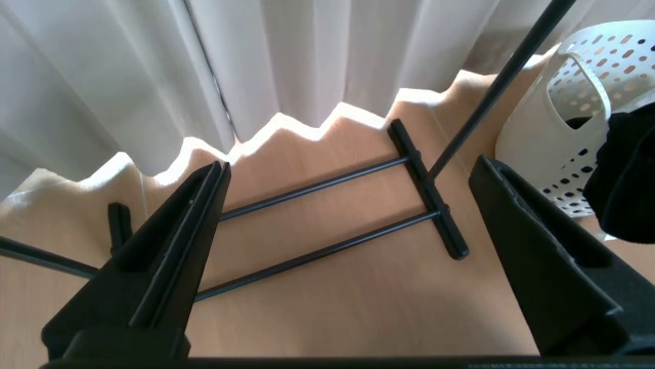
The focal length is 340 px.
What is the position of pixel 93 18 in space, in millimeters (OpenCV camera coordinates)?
(-350, -250, 503)

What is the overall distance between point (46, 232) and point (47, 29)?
1.789 feet

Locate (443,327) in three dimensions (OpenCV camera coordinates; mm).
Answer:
(263, 316, 730)

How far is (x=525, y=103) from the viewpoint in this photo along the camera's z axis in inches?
29.81

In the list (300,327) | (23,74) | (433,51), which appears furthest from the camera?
(433,51)

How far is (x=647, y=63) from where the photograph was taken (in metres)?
0.773

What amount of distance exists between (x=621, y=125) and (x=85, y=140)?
39.51 inches

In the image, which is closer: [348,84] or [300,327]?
[300,327]

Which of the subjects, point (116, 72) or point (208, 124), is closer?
point (116, 72)

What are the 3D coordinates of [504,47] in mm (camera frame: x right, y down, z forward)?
(506, -383, 933)

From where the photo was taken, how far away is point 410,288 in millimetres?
765

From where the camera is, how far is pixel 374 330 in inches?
28.48

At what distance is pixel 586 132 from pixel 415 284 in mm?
452

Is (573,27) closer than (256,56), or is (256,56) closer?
(256,56)

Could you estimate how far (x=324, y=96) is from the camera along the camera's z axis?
33.26 inches

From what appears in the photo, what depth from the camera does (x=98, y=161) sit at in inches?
30.68

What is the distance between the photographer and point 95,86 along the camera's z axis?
57.7 centimetres

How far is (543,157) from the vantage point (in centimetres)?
71.9

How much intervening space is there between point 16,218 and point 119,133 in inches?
16.16

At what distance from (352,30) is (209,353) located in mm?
760

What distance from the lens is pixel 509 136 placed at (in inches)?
32.82

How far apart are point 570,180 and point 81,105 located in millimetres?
976

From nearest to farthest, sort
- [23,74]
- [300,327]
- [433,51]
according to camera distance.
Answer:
[23,74] < [300,327] < [433,51]
